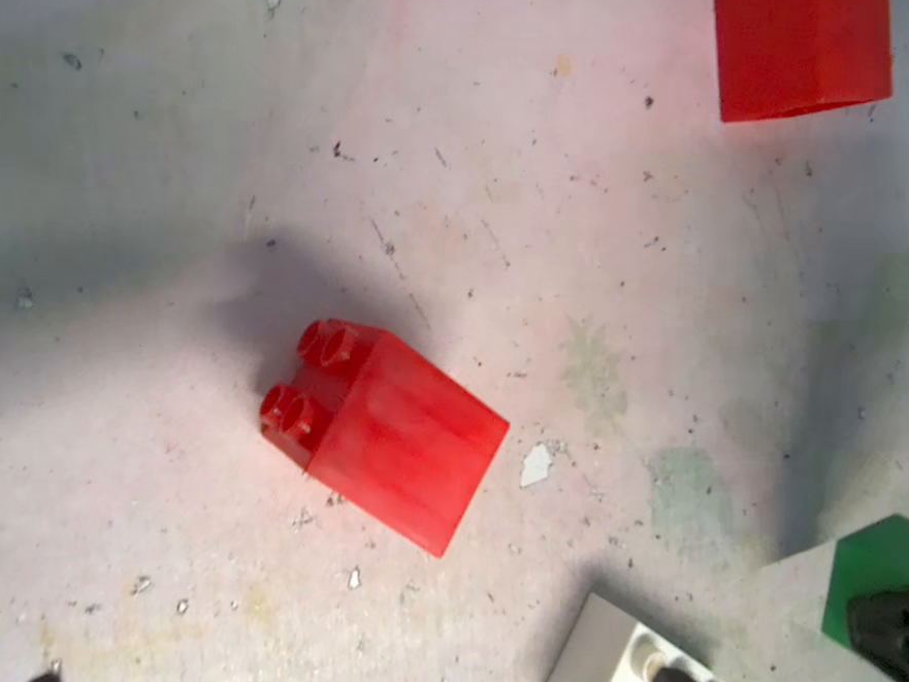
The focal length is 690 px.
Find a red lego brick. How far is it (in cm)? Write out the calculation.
Pixel: (382, 427)
Edge pixels: (340, 494), (427, 361)
Size in the image = √((427 - 340)² + (494 - 361)²) = 159 px
Physical size ≈ 3.1 cm
Depth = focal length × physical size / size in the image = 690 × 3.1 / 159 = 13.5 cm
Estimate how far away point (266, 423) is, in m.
0.158
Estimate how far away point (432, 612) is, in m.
0.184
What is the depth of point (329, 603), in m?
0.172
